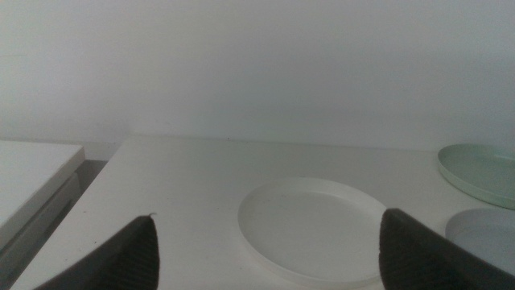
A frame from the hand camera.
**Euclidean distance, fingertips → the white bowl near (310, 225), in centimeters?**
33.2 centimeters

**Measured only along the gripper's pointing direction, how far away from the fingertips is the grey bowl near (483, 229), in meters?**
0.287 meters

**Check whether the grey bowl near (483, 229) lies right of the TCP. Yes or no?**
yes

